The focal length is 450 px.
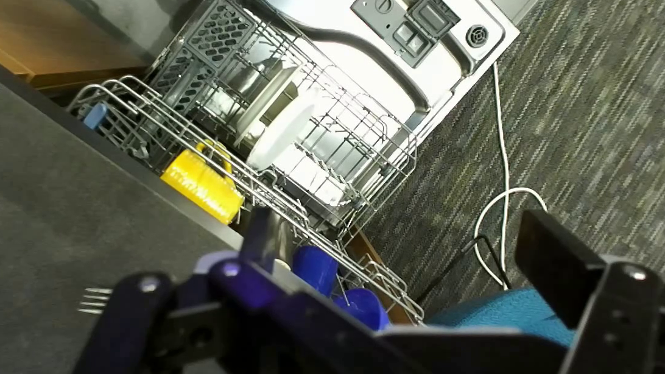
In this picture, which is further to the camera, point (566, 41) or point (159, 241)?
point (566, 41)

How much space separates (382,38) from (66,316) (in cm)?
82.5

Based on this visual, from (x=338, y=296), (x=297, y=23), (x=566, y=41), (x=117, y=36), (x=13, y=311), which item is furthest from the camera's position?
(x=566, y=41)

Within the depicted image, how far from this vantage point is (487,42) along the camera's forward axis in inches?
37.85

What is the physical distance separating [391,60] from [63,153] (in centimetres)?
78.6

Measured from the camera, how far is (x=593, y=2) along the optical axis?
126.7 centimetres

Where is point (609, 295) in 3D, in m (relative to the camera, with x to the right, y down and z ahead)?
(0.061, 0.024, 0.102)

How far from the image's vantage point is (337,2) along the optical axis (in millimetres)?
956

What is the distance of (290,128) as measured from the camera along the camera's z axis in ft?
2.63

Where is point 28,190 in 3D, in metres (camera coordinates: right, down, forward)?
(-0.241, 0.003, 0.346)

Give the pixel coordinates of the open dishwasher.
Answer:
(272,189)

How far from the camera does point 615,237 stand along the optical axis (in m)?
1.46

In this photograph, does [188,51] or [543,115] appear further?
[543,115]

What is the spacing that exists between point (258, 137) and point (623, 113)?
114.9 cm

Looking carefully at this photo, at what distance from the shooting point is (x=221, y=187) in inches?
21.63

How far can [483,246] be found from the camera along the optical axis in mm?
1396

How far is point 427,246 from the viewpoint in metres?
1.36

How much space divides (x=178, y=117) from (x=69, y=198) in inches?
8.89
